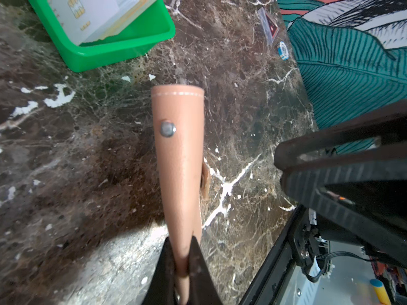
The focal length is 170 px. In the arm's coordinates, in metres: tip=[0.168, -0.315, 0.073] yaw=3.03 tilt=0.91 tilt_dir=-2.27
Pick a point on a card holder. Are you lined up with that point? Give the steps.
Card holder: at (178, 158)
Going straight down, the gripper lands at: (135, 229)
Error right in the image ≈ -0.020 m (measured in the arm's xy plane; from this camera angle, the point appears right of the landing spot)
Error up in the image ≈ 0.039 m
Image right, in the arm's axes = (cos(yaw), sin(yaw)) = (cos(3.03), sin(3.03)) = (-0.994, 0.111)
Image up, in the arm's axes = (-sin(yaw), cos(yaw)) = (-0.111, -0.994)
Move = error right × image right + error up × image up = -0.020 × (-0.994, 0.111) + 0.039 × (-0.111, -0.994) = (0.016, -0.041) m
New position = tip + move = (0.168, -0.315) + (0.016, -0.041) = (0.184, -0.356) m
Length of the move = √(0.016² + (-0.041)²) = 0.044 m
Lined up (within 0.02 m)? 0.044 ≥ 0.02, so no
